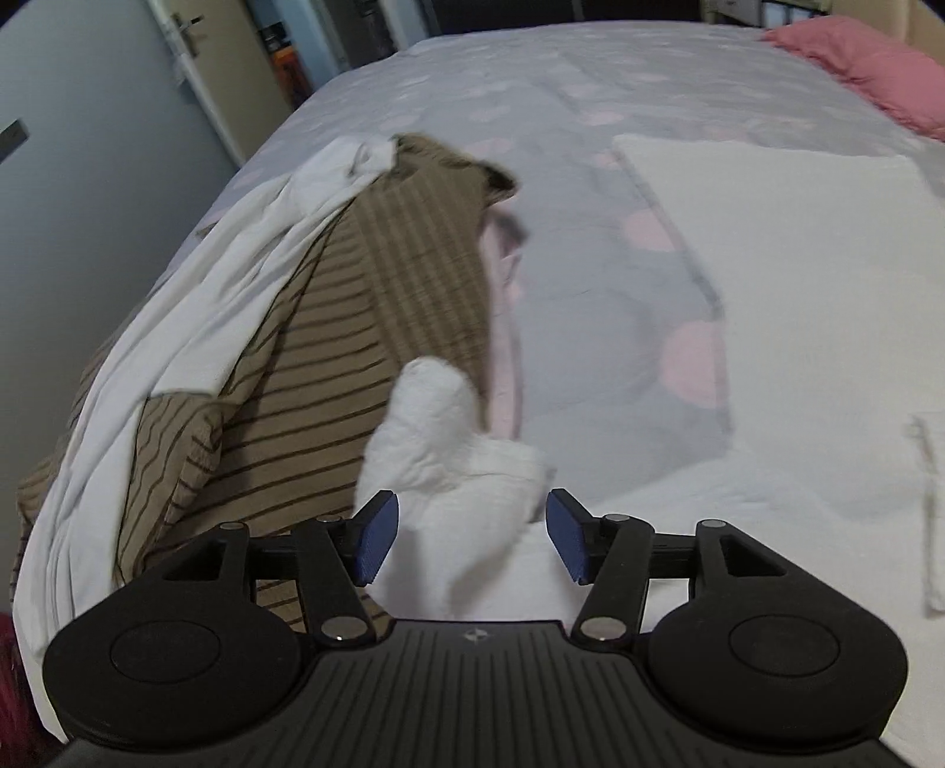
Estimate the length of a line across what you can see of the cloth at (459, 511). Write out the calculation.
Actual span ≈ 8.2 cm
Edge pixels: (365, 456), (514, 544)
Span in pixels = √((514 − 365)² + (544 − 456)²) = 173 px
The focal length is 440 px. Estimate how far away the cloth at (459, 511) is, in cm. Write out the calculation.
Distance = focal length × actual span ÷ span in pixels = 440 × 8.2 ÷ 173 = 20.9 cm
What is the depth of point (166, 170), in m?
1.17
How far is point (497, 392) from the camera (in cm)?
27.7
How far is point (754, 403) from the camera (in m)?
0.25
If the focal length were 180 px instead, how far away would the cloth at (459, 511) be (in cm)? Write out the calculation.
Distance = focal length × actual span ÷ span in pixels = 180 × 8.2 ÷ 173 = 8.5 cm
